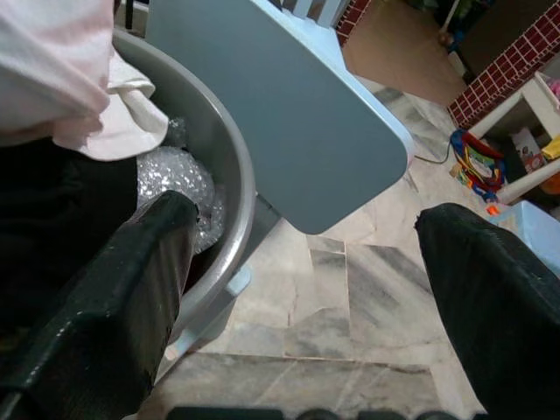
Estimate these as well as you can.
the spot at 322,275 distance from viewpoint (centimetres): 105.4
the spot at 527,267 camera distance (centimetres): 6.6
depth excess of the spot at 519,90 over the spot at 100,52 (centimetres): 146.4
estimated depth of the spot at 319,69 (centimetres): 35.7
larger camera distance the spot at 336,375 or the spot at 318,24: spot at 318,24
